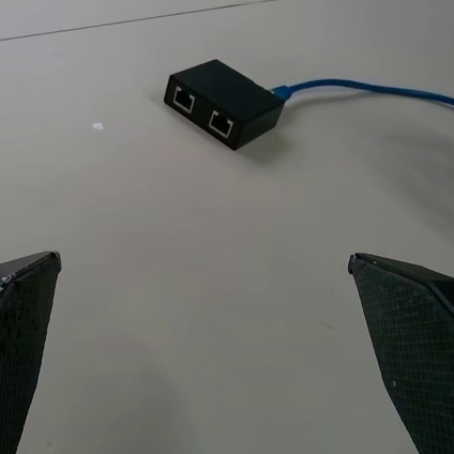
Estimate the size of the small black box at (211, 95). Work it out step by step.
Physical size ≈ 6.2 cm
Opposite edges: (176, 73), (267, 130)
Size in the image = sqrt((267 - 176)^2 + (130 - 73)^2) = 107 px
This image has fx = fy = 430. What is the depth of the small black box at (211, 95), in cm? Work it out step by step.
Distance = focal length * physical size / size in the image = 430 * 6.2 / 107 = 24.9 cm
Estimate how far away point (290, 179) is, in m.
0.228
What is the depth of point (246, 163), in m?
0.230
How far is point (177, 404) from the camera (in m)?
0.126
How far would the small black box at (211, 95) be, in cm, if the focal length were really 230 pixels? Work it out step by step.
Distance = focal length * physical size / size in the image = 230 * 6.2 / 107 = 13.3 cm
